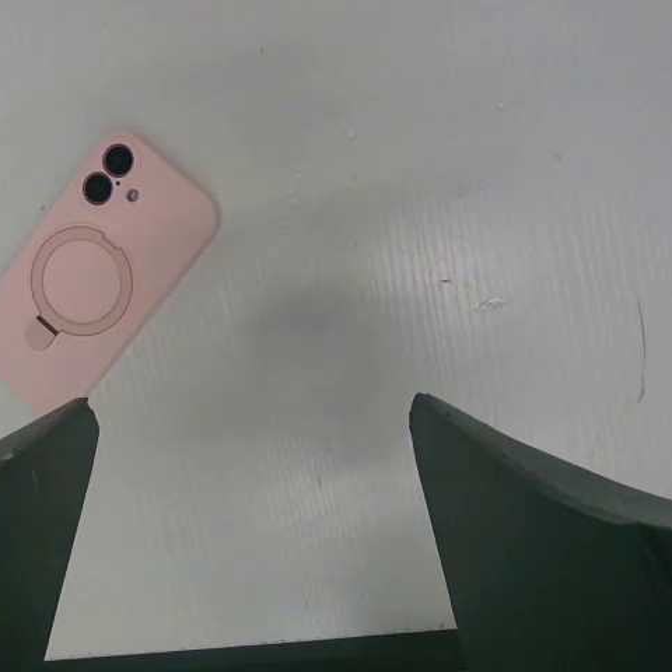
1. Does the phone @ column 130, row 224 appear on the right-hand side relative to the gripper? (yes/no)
No
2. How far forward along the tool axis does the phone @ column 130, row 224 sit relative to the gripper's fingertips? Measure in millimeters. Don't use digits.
One hundred thirty-nine millimetres
